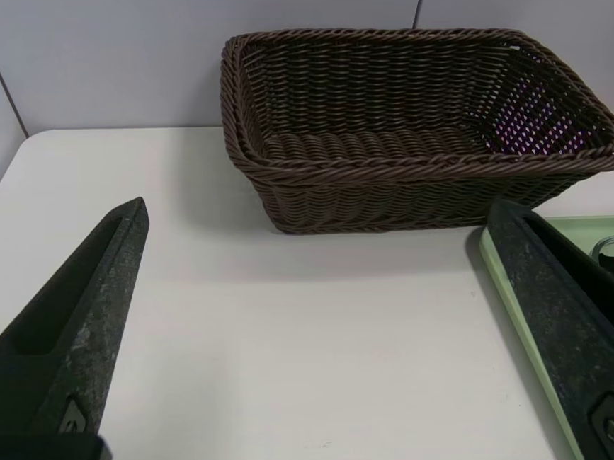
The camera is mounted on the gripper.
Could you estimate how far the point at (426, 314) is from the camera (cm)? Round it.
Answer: Depth: 35 centimetres.
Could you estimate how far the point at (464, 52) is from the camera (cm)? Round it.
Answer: Depth: 45 centimetres.
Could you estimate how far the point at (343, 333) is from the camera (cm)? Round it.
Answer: Depth: 33 centimetres.
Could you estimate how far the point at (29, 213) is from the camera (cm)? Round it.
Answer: Depth: 39 centimetres.
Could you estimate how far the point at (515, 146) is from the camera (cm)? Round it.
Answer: Depth: 45 centimetres.
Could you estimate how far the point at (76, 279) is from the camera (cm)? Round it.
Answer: Depth: 8 centimetres.
